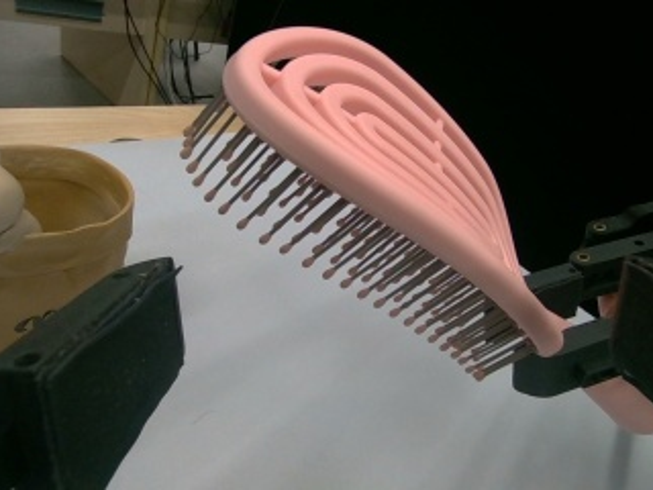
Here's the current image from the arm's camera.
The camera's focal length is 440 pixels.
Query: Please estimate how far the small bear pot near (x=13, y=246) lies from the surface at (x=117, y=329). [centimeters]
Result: 12.6 centimeters
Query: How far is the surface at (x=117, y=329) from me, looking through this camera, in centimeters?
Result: 6.9 centimeters
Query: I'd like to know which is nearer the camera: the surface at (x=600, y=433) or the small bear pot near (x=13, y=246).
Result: the small bear pot near (x=13, y=246)
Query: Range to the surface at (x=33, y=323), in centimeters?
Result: 18.9 centimeters
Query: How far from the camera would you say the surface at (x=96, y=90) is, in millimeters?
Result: 1705 millimeters
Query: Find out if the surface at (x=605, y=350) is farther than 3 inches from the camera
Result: yes
